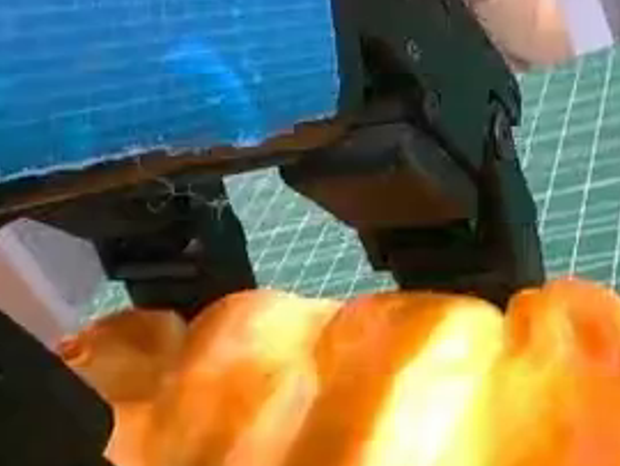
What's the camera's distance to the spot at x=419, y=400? 4.9 inches
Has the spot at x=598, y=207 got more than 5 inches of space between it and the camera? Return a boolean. true
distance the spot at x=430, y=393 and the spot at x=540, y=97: 6.5 inches
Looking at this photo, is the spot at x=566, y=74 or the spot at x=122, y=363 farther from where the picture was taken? the spot at x=566, y=74
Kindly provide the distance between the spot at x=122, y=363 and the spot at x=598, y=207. 4.6 inches
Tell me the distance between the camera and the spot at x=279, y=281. 9.8 inches
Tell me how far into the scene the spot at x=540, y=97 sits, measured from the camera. 10.6 inches
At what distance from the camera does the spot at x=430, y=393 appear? 4.9 inches
